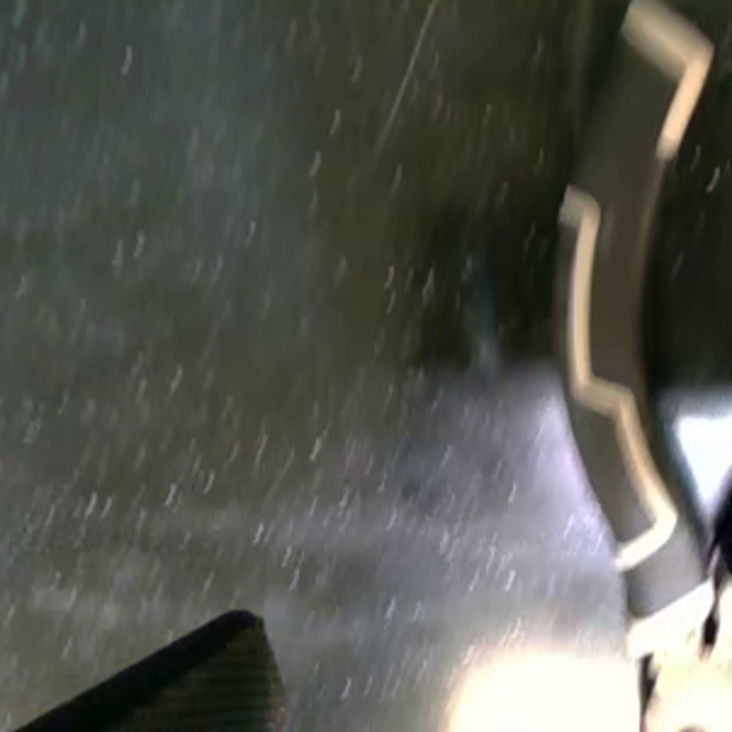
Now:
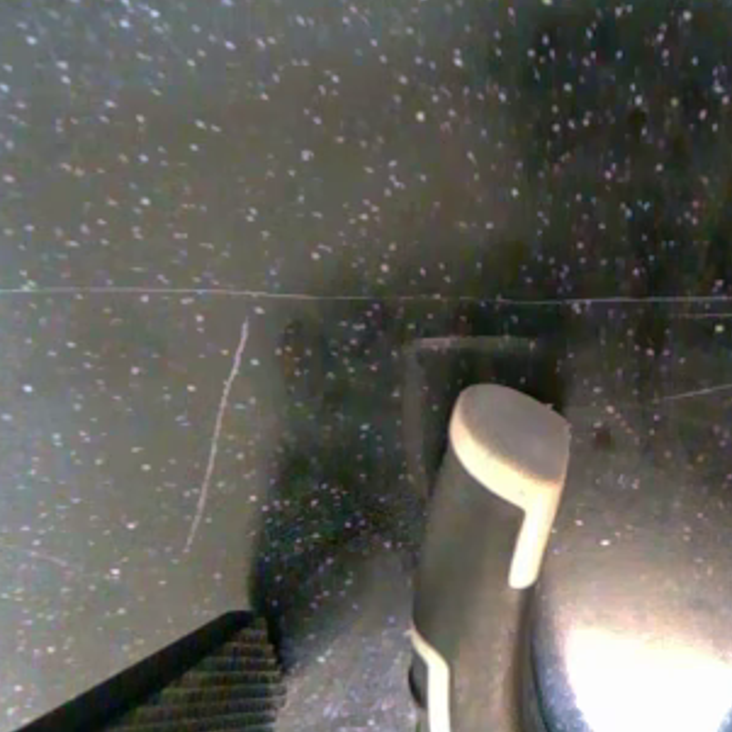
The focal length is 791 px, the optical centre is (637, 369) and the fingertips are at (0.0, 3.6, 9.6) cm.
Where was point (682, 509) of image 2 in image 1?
out of view
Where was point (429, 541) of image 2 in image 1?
[593, 119]
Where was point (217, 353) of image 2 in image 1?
out of view
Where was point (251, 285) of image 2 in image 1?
out of view
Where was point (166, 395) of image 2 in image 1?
[384, 6]
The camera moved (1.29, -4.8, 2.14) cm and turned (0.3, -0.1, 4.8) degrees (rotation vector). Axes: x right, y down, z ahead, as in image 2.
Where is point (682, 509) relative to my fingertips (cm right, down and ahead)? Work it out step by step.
In image 1: out of view, so can't triangulate
Depth: about 9.2 cm
Right of the camera = (x - centre x) * depth / focal length = (682 - 637) * 9.2 / 791 = 0.5 cm
Down from the camera = (y - centre y) * depth / focal length = (509 - 369) * 9.2 / 791 = 1.6 cm
Offset = (right, down, depth) - fingertips = (0.5, 1.6, 9.2) - (0.0, 3.6, 9.6) = (0.5, -2.0, -0.4) cm
If I closed now, would that point be between the fingertips? no
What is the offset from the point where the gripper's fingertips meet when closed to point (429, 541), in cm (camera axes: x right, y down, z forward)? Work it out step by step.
In image 1: (593, 119)
Lens distortion: small
With the camera's turn undone = (593, 119) rotated by (-0.3, 0.1, -4.8) degrees = (574, 128)
Disparity in y = 128 - 541 = -413 px
Pixels from centre = 128 - 369 = -241 px
Depth = (focal length * move down - pixels from centre * move ahead) / disparity = (791 * (-4.8) - (-241) * 2.14) / (-413) = (-3796.8 - (-515.74)) / (-413) = -3281.06 / (-413) = 7.9 cm
Right of the camera = (x - centre x) * depth / focal length = (429 - 637) * 7.9 / 791 = -2.1 cm
Down from the camera = (y - centre y) * depth / focal length = (541 - 369) * 7.9 / 791 = 1.7 cm
Offset = (right, down, depth) - fingertips = (-2.1, 1.7, 7.9) - (0.0, 3.6, 9.6) = (-2.1, -1.9, -1.7) cm
If I closed now, would that point be between the fingertips? no
